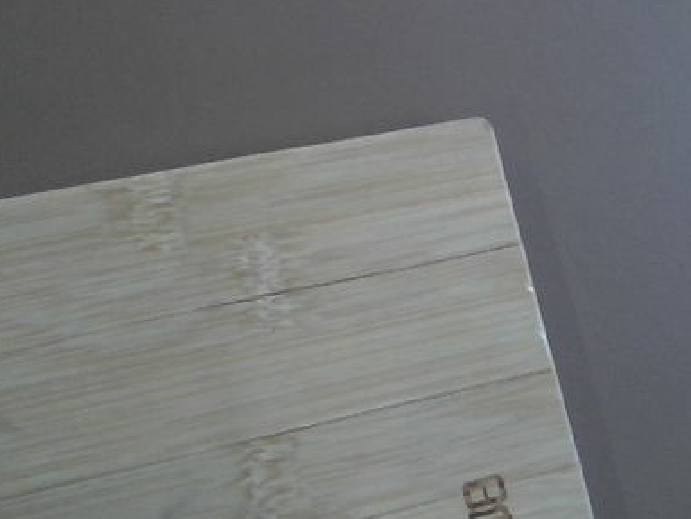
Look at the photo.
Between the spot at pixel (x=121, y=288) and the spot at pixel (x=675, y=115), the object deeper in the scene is the spot at pixel (x=675, y=115).
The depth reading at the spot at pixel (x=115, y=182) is 0.194 m.
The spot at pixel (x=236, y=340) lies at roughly 0.190 m from the camera.
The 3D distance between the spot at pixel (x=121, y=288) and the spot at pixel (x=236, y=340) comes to 0.028 m.
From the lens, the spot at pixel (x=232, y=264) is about 0.193 m away.
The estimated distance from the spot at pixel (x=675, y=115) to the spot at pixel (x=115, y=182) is 0.153 m.
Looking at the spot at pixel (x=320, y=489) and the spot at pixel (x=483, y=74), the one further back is the spot at pixel (x=483, y=74).
